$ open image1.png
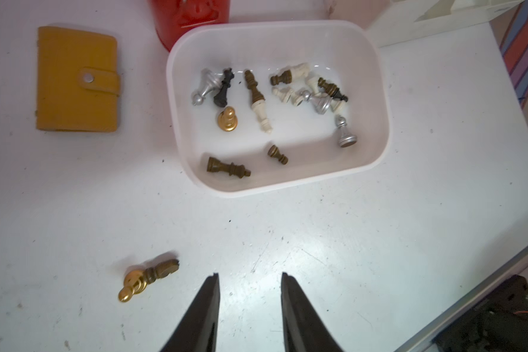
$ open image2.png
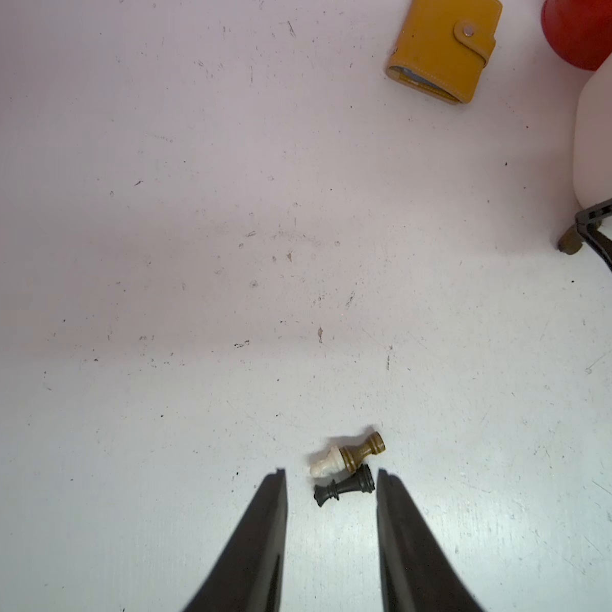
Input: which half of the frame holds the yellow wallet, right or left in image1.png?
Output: Left
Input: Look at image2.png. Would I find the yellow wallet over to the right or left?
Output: Right
